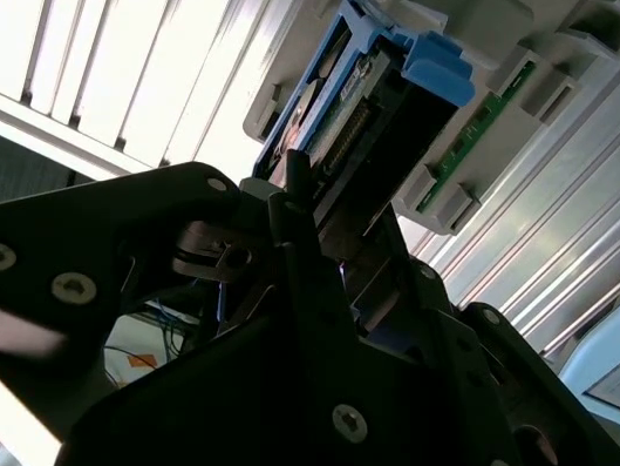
Give the depth of the spot at 100,58 relative to the camera. Give it in centimeters. Roughly is fine.
35cm
Give the depth of the spot at 237,394 relative to the camera. Give it in centimeters. Roughly is fine.
7cm
Give the depth of the spot at 463,83 relative to the camera. Give it in centimeters. Roughly is fine.
12cm
Give the depth of the spot at 598,75 relative to the camera. Give it in centimeters. Roughly is fine.
36cm
Give the depth of the spot at 133,21 relative to the camera. Give it in centimeters. Roughly is fine.
34cm
Give the depth of the spot at 563,112 relative to the camera. Give it in centimeters. Roughly is fine.
37cm
